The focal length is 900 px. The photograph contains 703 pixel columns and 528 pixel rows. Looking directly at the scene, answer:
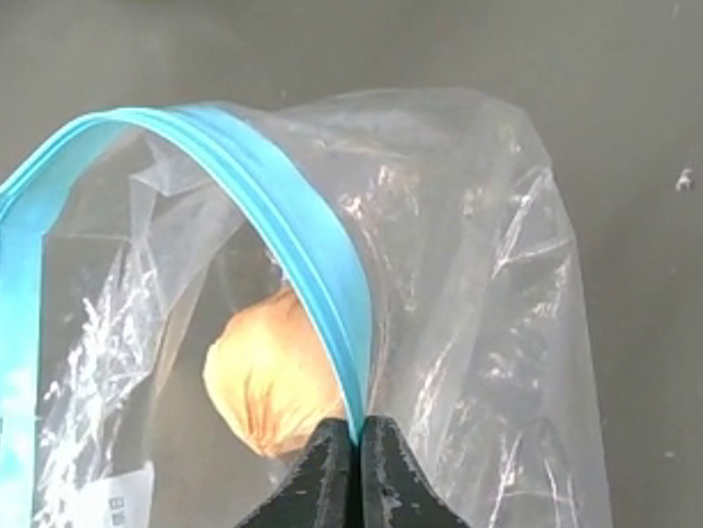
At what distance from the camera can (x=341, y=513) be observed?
0.104 meters

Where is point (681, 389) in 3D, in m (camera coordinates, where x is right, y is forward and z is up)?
(0.089, 0.238, -0.034)

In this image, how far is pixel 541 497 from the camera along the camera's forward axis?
0.236 meters

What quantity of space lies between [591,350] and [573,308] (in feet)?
0.043

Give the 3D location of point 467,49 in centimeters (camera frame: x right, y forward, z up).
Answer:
(3.9, 30.7, 7.2)

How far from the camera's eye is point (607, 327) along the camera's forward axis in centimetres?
25.2

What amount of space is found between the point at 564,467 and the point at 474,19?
157 millimetres

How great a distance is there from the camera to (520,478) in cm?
23.6

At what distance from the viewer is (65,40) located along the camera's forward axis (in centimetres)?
39.2

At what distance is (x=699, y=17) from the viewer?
0.911 feet

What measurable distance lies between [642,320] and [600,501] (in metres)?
0.052

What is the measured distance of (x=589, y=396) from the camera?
246mm

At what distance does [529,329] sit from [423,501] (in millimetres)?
151

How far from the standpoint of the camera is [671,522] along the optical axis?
0.743 ft

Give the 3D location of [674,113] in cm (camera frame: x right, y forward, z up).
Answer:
(9.7, 26.9, 4.5)

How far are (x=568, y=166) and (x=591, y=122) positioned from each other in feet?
0.052

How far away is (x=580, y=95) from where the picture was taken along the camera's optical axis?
0.284 meters
